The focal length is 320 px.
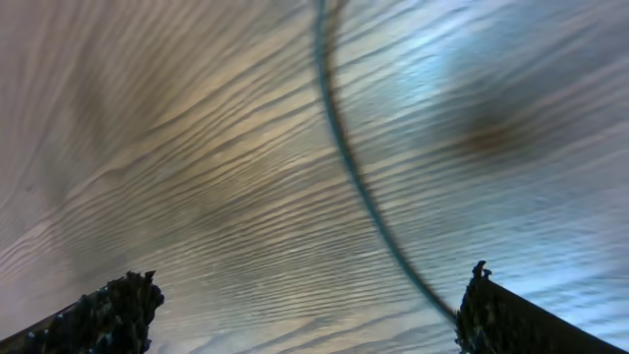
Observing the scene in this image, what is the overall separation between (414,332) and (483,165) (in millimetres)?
100

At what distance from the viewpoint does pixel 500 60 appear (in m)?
0.127

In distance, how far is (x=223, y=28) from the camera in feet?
0.588

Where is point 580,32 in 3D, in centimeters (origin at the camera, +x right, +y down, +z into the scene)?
(9.8, -5.2, 11.5)

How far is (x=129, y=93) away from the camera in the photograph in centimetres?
22.7

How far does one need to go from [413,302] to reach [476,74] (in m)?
0.118

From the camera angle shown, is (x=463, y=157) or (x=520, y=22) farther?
(x=463, y=157)

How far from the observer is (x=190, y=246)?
23.9 cm

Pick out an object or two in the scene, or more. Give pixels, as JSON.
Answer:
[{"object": "charger cable", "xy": [355, 177]}]

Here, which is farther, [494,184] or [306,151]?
[306,151]

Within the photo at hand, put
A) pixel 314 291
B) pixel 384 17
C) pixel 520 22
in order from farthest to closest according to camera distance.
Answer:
pixel 314 291, pixel 384 17, pixel 520 22

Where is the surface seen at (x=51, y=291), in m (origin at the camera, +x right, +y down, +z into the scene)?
(-0.305, 0.136, 0.370)

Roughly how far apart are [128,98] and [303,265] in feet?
0.561

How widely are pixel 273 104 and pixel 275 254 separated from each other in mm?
94

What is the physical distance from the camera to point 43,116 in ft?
0.931

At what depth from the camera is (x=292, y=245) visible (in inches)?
7.74

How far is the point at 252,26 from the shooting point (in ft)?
0.562

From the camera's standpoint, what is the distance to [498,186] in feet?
0.456
